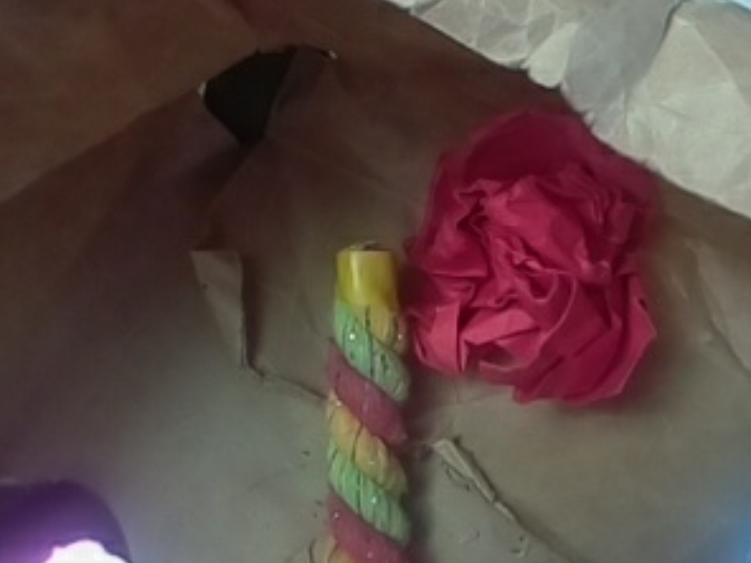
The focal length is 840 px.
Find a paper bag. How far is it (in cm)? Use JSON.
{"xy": [711, 107], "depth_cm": 10.4}
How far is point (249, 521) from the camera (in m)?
0.197
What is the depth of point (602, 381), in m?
0.177
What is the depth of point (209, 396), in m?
0.206
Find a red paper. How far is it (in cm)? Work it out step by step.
Location: (534, 265)
Endpoints: (530, 110), (530, 401)
Apparent span = 401 - 110 = 291 px
True span ≈ 6.2 cm
Distance from the camera = focal length * true span / apparent span = 840 * 6.2 / 291 = 17.9 cm
